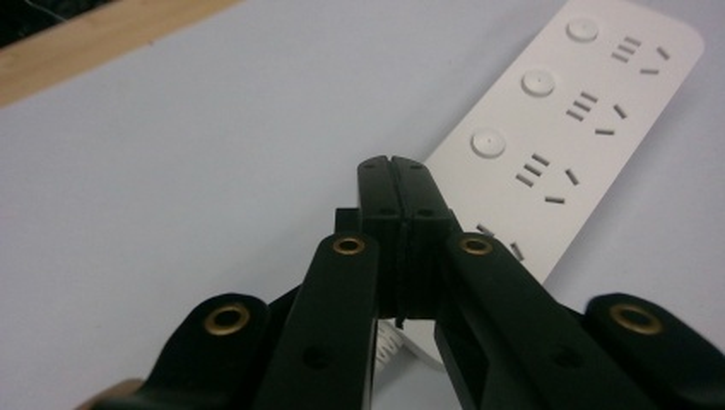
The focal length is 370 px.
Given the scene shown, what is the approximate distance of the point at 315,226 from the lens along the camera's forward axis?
197 millimetres

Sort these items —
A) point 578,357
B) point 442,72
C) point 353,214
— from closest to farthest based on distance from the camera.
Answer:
point 578,357
point 353,214
point 442,72

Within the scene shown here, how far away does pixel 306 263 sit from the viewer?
189mm

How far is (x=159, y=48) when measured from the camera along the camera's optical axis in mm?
272

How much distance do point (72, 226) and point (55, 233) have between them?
0.011 meters

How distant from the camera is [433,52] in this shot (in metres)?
0.238

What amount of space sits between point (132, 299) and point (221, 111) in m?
0.122

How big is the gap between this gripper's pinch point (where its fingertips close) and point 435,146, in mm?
108

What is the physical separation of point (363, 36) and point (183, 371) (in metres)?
0.244

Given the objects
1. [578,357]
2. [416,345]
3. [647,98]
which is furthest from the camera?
[647,98]

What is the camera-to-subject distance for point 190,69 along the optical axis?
258mm

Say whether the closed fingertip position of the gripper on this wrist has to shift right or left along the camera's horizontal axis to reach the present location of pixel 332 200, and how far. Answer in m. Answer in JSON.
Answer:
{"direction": "left", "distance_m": 0.026}

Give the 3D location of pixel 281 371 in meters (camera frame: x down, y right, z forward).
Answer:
(0.022, -0.011, 0.050)

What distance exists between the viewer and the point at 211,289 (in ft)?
0.622

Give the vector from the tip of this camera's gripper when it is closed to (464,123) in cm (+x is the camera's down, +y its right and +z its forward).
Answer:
(-4.1, 3.9, 6.6)

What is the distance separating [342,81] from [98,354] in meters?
0.201

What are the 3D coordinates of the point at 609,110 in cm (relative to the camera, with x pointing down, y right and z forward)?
(-4.4, 11.5, 17.1)

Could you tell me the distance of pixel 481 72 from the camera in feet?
0.743

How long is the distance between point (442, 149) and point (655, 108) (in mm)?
99

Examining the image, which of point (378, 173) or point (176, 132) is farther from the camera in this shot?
point (176, 132)

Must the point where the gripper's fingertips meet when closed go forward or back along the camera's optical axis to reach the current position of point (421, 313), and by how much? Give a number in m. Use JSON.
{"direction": "back", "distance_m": 0.021}

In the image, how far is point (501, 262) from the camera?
0.241ft

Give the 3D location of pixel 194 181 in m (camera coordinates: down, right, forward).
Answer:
(-0.014, -0.100, 0.218)

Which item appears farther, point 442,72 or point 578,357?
point 442,72

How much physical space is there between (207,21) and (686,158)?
317mm

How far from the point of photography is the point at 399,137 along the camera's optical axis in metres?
0.214

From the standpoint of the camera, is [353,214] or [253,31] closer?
[353,214]
